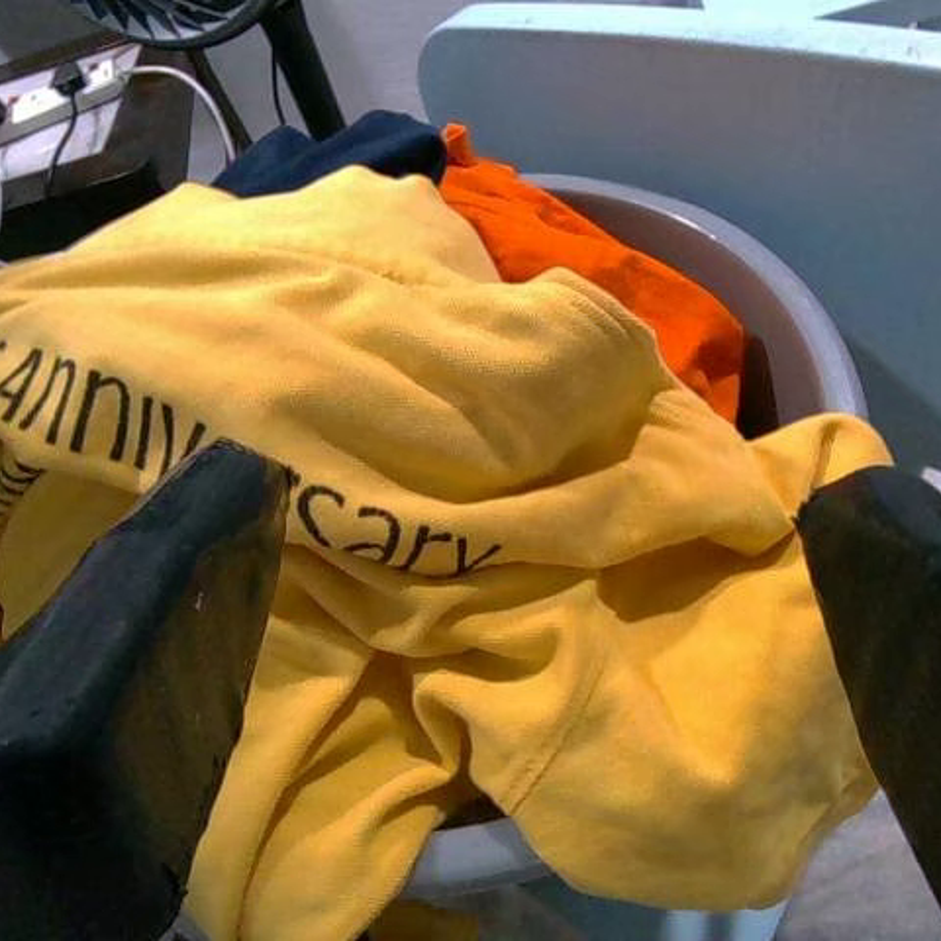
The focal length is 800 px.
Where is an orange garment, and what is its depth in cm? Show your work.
Location: (532, 234)
Opposite edges: (446, 177), (740, 375)
Apparent span = √((740 - 446)² + (375 - 177)²) = 354 px
Physical span ≈ 15.3 cm
Distance = focal length × physical span / apparent span = 800 × 15.3 / 354 = 34.6 cm
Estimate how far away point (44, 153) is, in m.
0.925
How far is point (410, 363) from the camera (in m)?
0.216
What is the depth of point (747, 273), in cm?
33.6
